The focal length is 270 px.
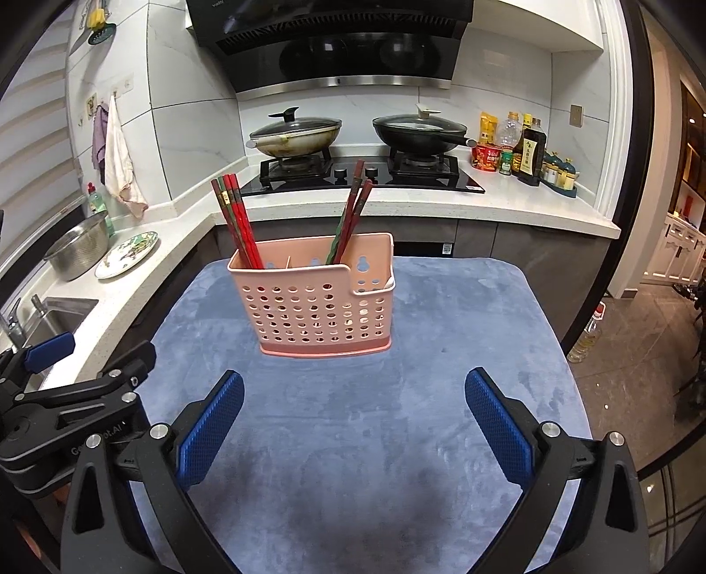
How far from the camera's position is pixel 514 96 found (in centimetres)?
81.3

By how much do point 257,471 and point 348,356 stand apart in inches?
7.59

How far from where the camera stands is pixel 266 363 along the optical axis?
359 mm

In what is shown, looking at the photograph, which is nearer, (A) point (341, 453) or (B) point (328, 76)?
(A) point (341, 453)

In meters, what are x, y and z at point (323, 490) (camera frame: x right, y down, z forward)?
(-0.032, 0.200, 0.231)

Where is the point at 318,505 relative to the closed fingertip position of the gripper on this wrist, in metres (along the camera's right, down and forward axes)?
(-0.038, 0.176, 0.088)

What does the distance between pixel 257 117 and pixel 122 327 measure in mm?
1053

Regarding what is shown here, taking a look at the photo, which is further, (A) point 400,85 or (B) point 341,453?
(A) point 400,85

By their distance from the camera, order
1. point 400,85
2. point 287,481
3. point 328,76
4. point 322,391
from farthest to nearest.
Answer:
point 400,85, point 328,76, point 322,391, point 287,481

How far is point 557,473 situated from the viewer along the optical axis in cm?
4.2

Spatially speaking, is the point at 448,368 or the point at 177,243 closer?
the point at 448,368

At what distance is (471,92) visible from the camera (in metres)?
0.844

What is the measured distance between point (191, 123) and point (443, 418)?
3.425 feet

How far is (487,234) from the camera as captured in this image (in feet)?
2.239

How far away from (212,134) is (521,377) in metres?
1.156

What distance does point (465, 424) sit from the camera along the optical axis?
0.276 meters

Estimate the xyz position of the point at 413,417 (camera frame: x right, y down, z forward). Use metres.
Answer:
(0.068, 0.140, 0.291)

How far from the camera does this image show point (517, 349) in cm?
34.9

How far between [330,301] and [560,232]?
76.1cm

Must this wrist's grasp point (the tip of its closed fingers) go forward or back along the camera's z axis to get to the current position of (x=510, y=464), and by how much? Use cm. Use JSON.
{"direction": "back", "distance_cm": 6.9}

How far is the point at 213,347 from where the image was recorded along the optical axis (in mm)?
381

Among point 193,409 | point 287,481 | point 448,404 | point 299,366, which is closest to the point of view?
point 193,409

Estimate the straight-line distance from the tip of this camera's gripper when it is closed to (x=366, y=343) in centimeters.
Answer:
23.2

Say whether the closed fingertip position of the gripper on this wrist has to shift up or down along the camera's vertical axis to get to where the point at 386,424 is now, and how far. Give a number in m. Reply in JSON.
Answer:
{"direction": "down", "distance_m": 0.109}

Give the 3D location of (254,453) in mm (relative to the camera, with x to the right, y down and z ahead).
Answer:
(-115, 179, 261)

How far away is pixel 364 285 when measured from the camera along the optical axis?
36.5cm

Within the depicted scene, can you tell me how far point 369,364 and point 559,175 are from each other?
41.58 inches
